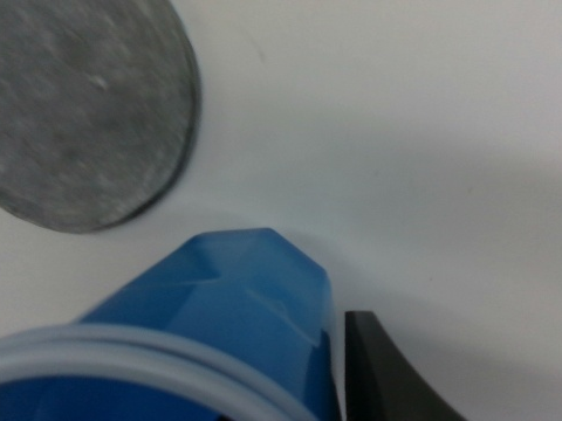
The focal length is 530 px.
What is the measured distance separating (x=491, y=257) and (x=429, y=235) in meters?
0.020

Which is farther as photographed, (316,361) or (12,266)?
(12,266)

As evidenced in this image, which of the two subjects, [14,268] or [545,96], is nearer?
[545,96]

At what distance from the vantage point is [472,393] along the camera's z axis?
0.166 metres

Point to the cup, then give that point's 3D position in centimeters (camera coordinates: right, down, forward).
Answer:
(214, 322), at (-1.8, 3.1, 14.6)

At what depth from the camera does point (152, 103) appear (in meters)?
0.165

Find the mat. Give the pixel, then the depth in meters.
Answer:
[62,111], 0.171 meters

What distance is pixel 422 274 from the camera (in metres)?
0.163

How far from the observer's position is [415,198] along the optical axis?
0.159 m

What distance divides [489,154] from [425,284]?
0.144 feet

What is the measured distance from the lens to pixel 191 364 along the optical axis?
5.56 inches

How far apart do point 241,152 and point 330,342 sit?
0.085m

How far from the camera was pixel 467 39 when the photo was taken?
0.148 metres

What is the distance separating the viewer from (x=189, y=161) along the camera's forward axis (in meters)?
0.170

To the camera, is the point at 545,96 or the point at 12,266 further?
the point at 12,266

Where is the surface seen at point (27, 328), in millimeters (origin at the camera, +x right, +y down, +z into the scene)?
(-89, 42, 194)

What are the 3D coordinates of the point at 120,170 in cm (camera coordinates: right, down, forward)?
(-5.1, -1.3, 17.2)

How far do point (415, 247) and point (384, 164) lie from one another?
0.028m

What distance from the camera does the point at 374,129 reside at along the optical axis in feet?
0.517
